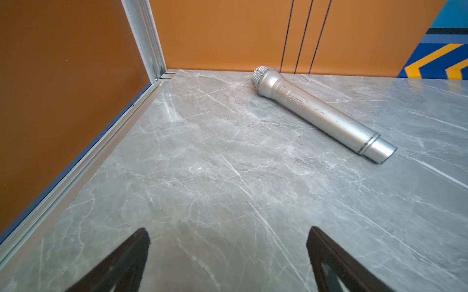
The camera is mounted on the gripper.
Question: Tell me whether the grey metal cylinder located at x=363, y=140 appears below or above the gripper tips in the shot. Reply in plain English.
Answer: The grey metal cylinder located at x=363, y=140 appears above the gripper tips in the shot.

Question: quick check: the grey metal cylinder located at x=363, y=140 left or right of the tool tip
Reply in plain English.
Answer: Right.

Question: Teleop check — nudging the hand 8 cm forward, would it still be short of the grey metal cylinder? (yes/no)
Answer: Yes

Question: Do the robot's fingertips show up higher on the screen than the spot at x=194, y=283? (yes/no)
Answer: Yes.

